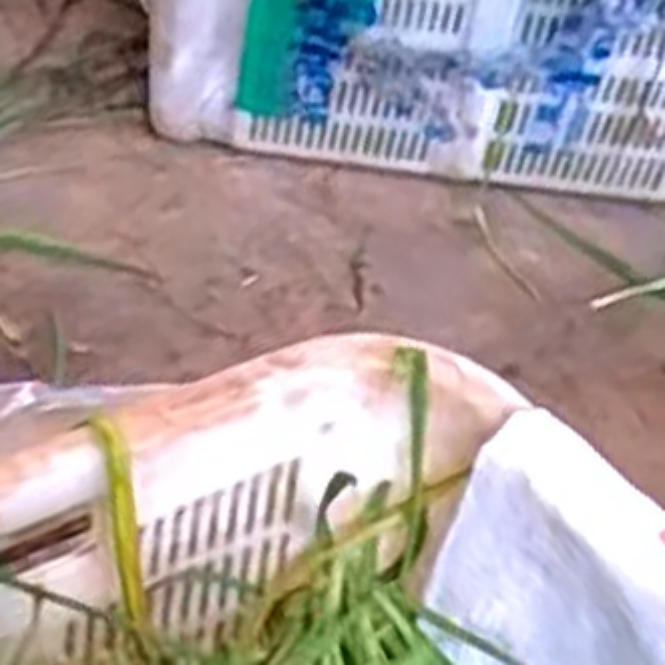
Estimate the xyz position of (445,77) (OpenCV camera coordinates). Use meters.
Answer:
(0.101, -0.231, 1.306)

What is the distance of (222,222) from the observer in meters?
1.322

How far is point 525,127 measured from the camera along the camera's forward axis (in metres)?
1.380

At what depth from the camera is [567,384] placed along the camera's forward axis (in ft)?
4.110

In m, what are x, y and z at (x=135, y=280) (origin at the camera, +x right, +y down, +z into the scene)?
(-0.172, -0.046, 1.248)

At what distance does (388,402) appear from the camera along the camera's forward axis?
0.692 meters

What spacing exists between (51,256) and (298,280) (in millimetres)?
224

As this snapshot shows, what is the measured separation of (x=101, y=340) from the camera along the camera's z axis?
3.940ft

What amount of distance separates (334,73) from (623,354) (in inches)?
14.47

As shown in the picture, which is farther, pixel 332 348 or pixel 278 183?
pixel 278 183

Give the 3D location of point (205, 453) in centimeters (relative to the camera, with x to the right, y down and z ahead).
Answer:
(-5.8, 5.5, 65.2)

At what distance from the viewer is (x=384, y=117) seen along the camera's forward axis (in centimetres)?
135.7

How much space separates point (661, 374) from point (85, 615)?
0.725 m

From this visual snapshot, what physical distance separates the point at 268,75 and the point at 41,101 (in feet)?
0.817

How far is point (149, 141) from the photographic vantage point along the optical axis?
1393 mm

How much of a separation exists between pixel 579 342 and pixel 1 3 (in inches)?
30.18

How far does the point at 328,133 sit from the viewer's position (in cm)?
140.0

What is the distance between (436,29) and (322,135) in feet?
0.554

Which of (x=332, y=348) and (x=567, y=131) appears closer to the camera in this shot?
(x=332, y=348)

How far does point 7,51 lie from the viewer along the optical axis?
1508mm
